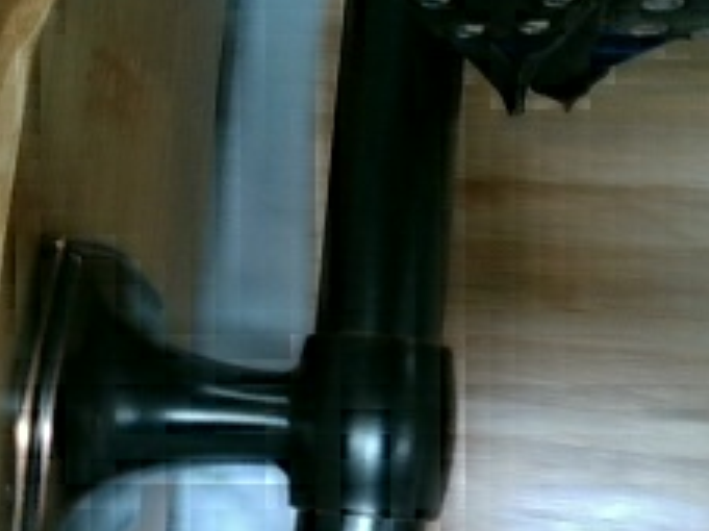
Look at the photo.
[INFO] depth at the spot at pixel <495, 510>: 8.4 in.
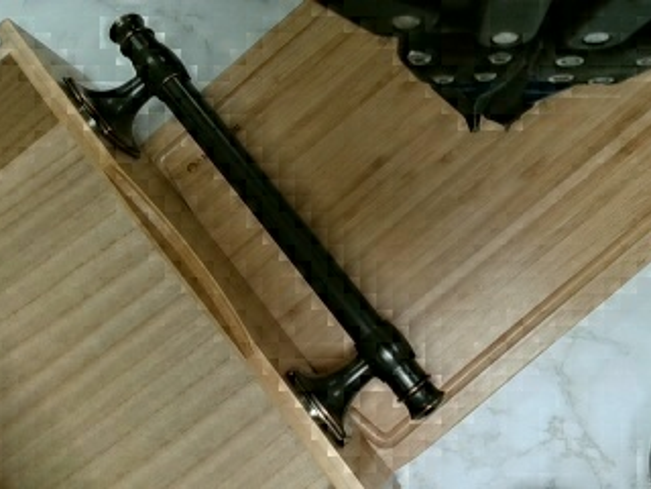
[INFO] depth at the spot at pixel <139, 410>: 17.4 in.
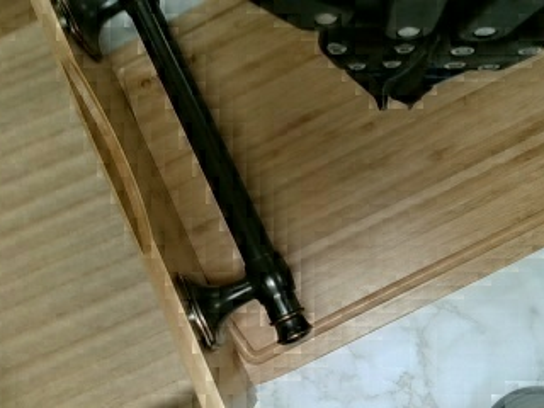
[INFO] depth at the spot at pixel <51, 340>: 16.0 in.
